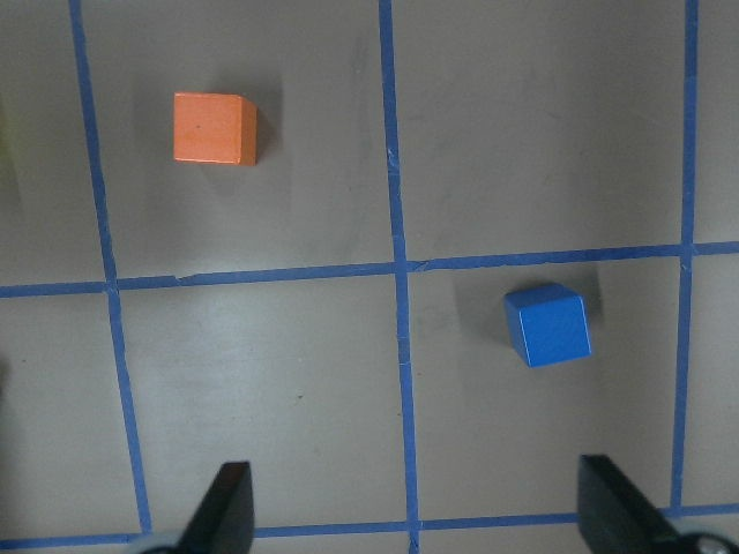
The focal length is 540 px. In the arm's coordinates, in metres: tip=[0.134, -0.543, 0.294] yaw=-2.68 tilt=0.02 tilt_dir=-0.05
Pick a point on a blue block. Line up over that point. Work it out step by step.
Blue block: pixel (547, 322)
Where the gripper would land: (393, 310)
Gap right in the image ~ 0.114 m
Gap up in the image ~ -0.003 m
Image right, in the arm's axes = (cos(yaw), sin(yaw)) = (cos(-2.68), sin(-2.68)) = (-0.895, -0.445)
Image up, in the arm's axes = (-sin(yaw), cos(yaw)) = (0.445, -0.895)
Move = gap right * image right + gap up * image up = 0.114 * (-0.895, -0.445) + (-0.003) * (0.445, -0.895) = (-0.103, -0.048) m
New position = tip + move = (0.134, -0.543) + (-0.103, -0.048) = (0.031, -0.591) m
Distance to move = sqrt((-0.103)**2 + (-0.048)**2) = 0.114 m
Lined up before the move (within 0.02 m)? 0.114 >= 0.02, so no
